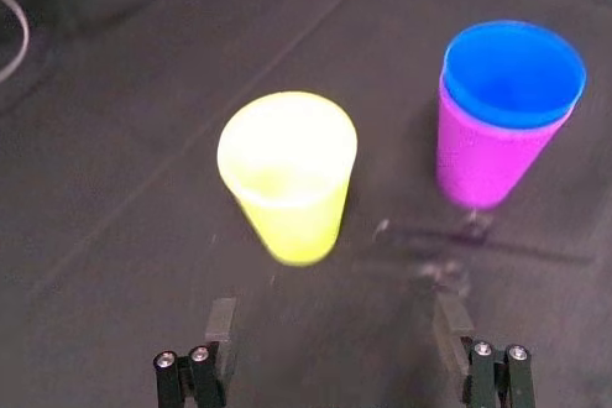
Can the hand, opened 100 millimeters, get around the blue cup at 513,73?
[a] No [b] Yes
b
What distance separates the blue cup at 513,73 from the camera?
[a] 441 millimeters [b] 264 millimeters
b
Report the depth value at the yellow-green cup at 288,147.
[a] 490 millimeters [b] 260 millimeters
b
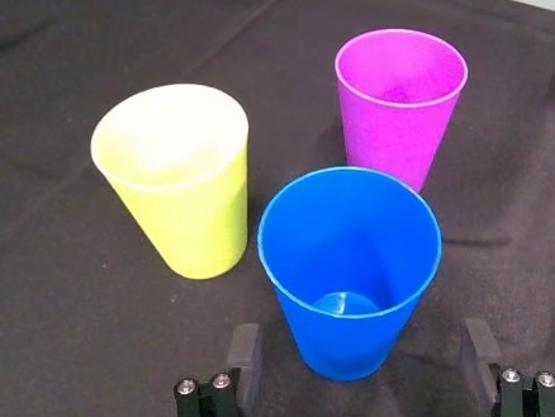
Can the hand, opened 30 millimeters, get around the yellow-green cup at 170,146?
[a] No [b] Yes
a
What distance separates the blue cup at 347,238 from the camera?
[a] 478 millimeters [b] 1033 millimeters [c] 221 millimeters
c
Report the depth value at the yellow-green cup at 170,146.
[a] 240 millimeters [b] 409 millimeters
a
